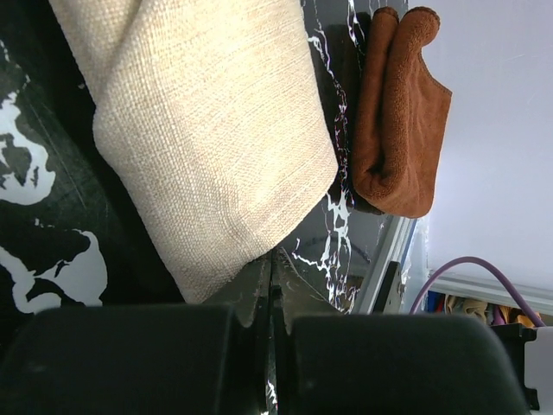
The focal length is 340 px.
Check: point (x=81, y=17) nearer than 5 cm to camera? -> No.
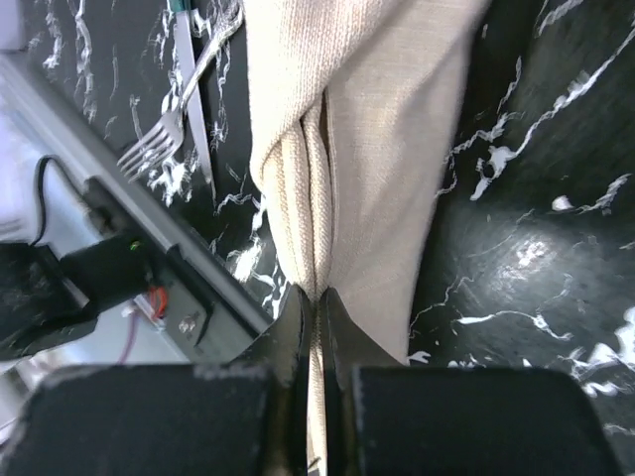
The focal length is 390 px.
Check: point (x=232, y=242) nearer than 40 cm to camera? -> Yes.
